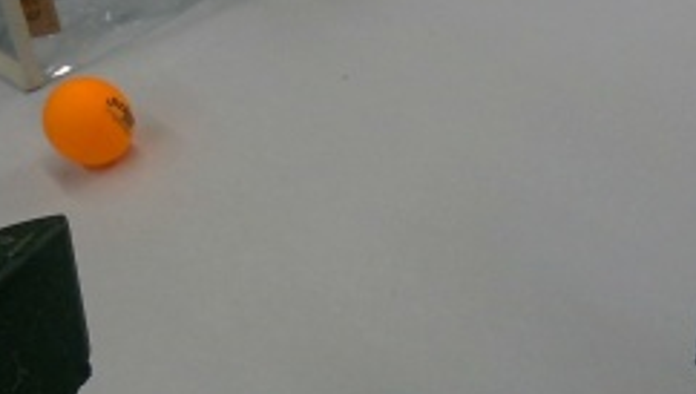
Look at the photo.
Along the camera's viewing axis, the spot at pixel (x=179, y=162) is 11.7 inches out.
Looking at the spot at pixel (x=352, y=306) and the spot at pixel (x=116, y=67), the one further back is the spot at pixel (x=116, y=67).
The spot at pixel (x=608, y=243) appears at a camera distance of 9.2 inches.
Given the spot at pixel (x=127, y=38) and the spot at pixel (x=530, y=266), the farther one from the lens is the spot at pixel (x=127, y=38).
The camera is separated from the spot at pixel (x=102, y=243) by 10.2 inches.
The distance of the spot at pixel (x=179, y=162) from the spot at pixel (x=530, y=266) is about 6.6 inches.
